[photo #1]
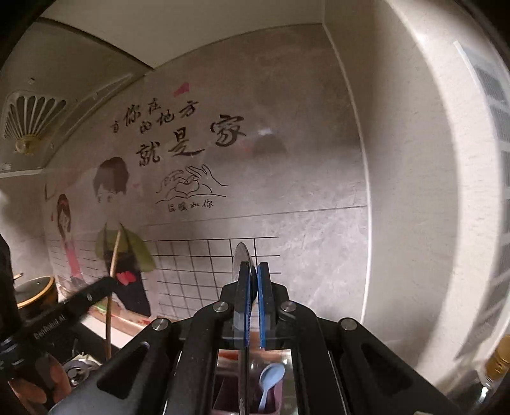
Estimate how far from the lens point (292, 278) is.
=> 30.3cm.
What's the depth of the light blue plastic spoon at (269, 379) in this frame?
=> 22.0cm.
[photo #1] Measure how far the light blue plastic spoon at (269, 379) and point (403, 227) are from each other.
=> 27.5cm.
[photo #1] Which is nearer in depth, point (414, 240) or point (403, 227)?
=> Point (414, 240).
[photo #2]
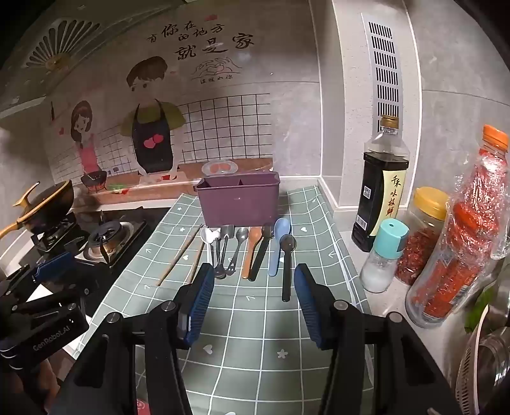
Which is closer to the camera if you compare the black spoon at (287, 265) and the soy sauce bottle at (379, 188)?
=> The soy sauce bottle.
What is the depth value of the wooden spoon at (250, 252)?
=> 38.3cm.
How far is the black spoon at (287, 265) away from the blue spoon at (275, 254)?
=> 3.9cm.
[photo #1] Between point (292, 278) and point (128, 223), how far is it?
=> 35.8cm.
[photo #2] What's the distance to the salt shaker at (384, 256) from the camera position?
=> 23.3cm.
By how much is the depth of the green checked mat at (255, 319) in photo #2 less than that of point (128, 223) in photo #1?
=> 11.4cm.
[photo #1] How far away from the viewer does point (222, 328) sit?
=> 7.0cm.
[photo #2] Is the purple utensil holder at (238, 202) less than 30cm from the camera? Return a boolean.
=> False
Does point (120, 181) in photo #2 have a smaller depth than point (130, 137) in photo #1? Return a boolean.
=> False
